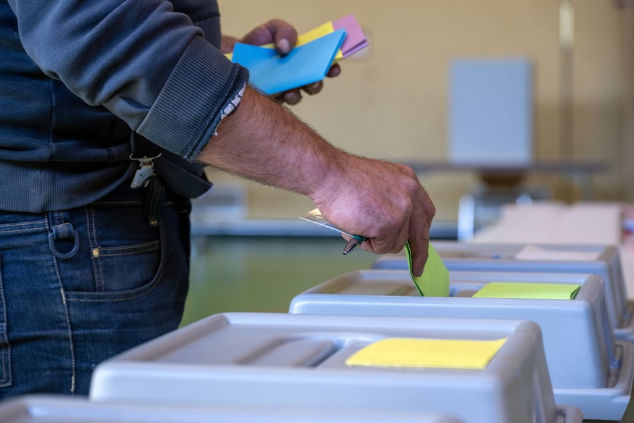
From one end to the other, the yellow ballot paper at [427, 353] is roughly 11.3 centimeters.
Judging from the image, the ribbed sleeve cuff at [193, 101] is about 10.2 centimeters long.
Checking the yellow ballot paper at [427, 353] against the ribbed sleeve cuff at [193, 101], the one with less depth is the yellow ballot paper.
